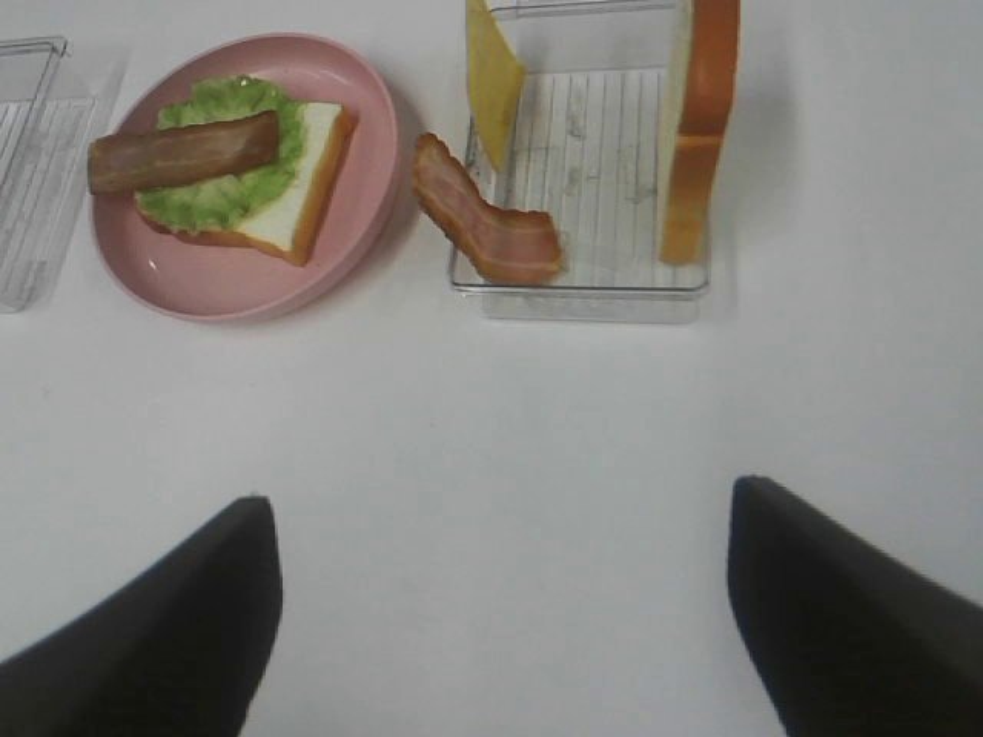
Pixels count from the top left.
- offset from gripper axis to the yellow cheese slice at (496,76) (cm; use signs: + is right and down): (1.1, -5.6)
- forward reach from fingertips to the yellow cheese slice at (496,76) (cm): 38.5
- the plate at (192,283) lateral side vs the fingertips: left
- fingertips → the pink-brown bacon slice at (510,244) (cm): 32.3
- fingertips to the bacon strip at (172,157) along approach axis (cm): 40.3
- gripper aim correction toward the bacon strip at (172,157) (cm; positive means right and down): (-19.4, -0.6)
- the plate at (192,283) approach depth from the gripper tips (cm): 36.7
